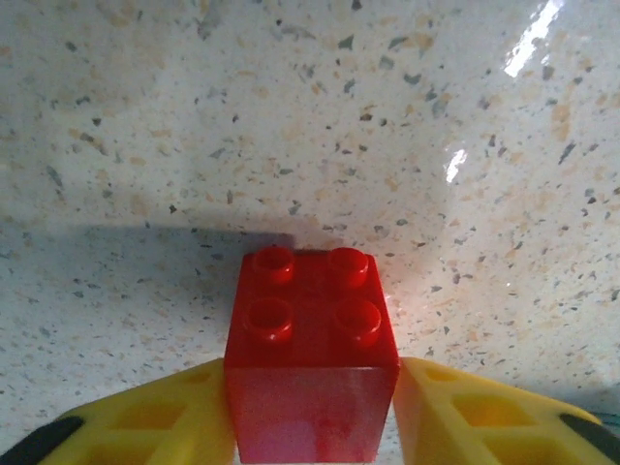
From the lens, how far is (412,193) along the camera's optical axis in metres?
0.083

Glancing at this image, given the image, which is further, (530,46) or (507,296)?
(507,296)

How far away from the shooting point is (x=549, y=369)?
12.1 cm

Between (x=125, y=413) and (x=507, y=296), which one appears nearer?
(x=125, y=413)

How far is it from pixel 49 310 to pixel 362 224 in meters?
0.087

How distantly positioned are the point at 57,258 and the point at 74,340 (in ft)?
0.103

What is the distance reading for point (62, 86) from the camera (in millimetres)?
68

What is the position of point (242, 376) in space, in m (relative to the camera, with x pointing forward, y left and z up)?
(0.072, 0.013, -0.027)

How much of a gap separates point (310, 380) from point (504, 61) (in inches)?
2.71

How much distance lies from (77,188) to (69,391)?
8.1cm

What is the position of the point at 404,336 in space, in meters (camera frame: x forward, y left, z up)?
(0.110, -0.027, -0.029)

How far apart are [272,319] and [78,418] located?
0.036 meters

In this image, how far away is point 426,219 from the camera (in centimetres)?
8.7

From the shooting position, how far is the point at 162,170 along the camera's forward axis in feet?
0.257

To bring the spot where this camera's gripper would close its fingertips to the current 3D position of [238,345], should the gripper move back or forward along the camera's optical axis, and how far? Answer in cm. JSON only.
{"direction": "back", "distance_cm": 1.9}

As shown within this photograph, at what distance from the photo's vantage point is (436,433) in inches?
2.46

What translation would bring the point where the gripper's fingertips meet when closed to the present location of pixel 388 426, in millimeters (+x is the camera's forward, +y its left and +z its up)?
(48, -28, -37)

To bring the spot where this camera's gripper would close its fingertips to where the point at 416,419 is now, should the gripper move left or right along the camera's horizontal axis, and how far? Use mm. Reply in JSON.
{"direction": "right", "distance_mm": 19}

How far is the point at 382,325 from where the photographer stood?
7.8cm

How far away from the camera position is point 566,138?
76mm

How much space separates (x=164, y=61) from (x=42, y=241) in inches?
2.12

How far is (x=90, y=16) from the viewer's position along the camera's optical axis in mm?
62

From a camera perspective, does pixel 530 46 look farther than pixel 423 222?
No

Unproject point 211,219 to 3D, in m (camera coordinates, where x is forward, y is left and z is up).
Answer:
(0.086, 0.022, 0.004)

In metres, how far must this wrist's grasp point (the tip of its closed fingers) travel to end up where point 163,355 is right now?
0.050
